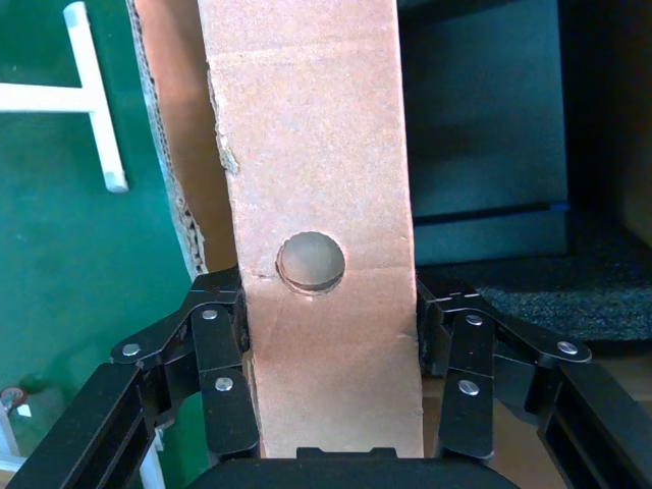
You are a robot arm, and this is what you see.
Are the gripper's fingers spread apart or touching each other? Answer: Spread apart
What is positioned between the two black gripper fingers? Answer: A piece of cardboard
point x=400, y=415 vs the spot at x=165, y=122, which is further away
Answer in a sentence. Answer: Between the spot at x=165, y=122 and point x=400, y=415, the one that lies farther from the camera is the spot at x=165, y=122.
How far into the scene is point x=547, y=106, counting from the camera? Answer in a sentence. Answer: Point x=547, y=106 lies at roughly 15.9 inches from the camera.
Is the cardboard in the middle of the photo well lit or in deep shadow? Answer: It is well lit, with its surface clearly visible.
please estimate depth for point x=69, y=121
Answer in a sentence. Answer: The camera sees point x=69, y=121 at a depth of 49.6 inches.
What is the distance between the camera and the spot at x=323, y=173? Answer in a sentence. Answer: The spot at x=323, y=173 lies at roughly 5.1 inches from the camera.
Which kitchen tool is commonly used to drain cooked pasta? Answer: A colander
